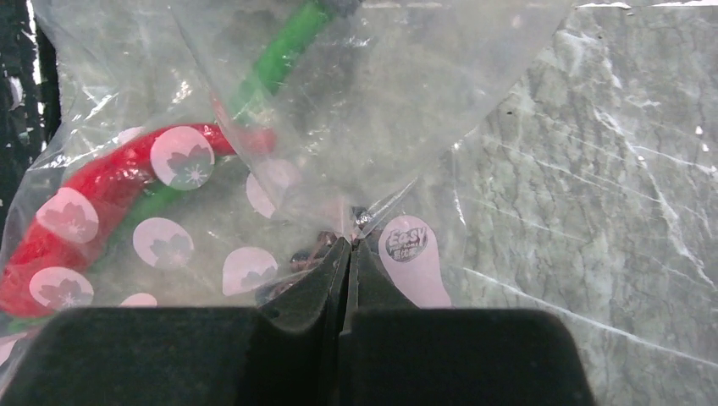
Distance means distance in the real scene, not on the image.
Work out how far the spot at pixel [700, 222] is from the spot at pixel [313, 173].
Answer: Approx. 227 millimetres
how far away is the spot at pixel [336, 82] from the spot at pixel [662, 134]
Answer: Approx. 188 millimetres
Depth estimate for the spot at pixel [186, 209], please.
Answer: Approx. 199 millimetres
